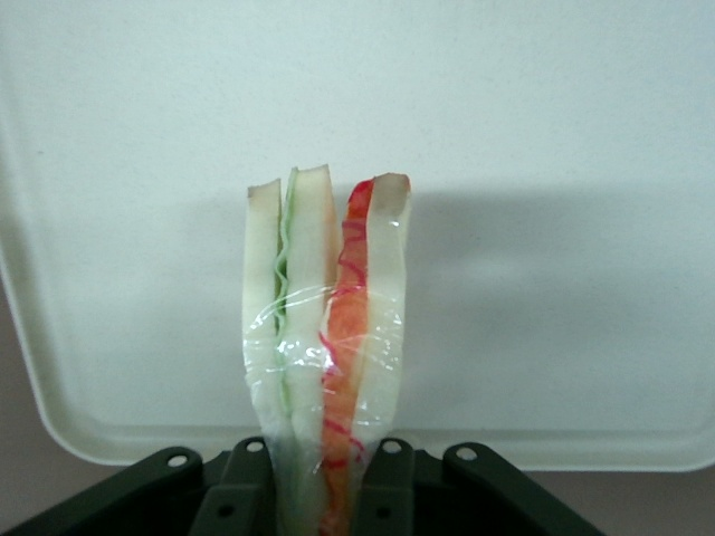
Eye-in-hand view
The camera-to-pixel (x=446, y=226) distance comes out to 209 mm.
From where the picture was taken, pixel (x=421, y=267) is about 215 mm away.
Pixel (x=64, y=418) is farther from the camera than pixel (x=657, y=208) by 37 mm.
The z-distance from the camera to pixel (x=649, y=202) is 204 mm.
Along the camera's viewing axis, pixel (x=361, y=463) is 107 mm out.
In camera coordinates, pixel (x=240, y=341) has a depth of 227 mm.
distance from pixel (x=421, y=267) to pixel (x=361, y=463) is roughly 123 mm
